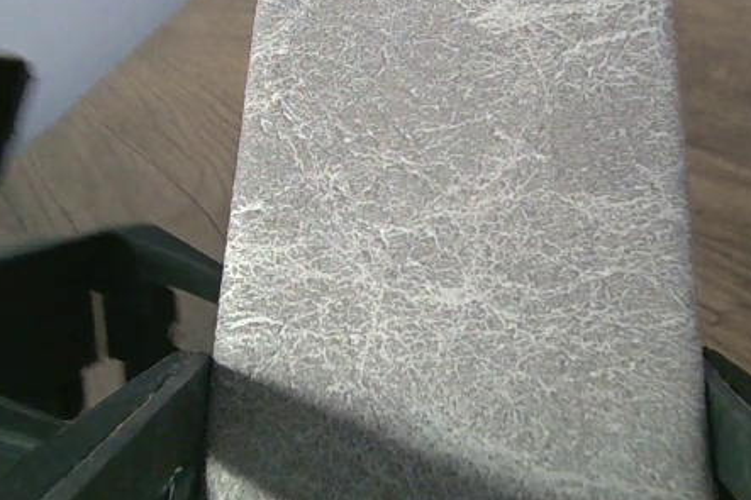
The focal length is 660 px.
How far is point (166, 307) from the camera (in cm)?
23.2
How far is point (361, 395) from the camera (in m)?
0.085
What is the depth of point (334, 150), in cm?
9.7
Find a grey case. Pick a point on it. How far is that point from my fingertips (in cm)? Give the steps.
Where the fingertips would meet: at (441, 391), depth ~ 9.5 cm
Grey case: at (458, 348), depth ~ 8.4 cm
Ahead = object depth - fingertip depth = 8.4 - 9.5 = -1.1 cm
Right of the fingertips ~ 0.2 cm
Down from the fingertips ~ -0.9 cm
Straight-line distance = sqrt(ahead**2 + right**2 + down**2) = sqrt((-1.1)**2 + 0.2**2 + (-0.9)**2) = 1.4 cm
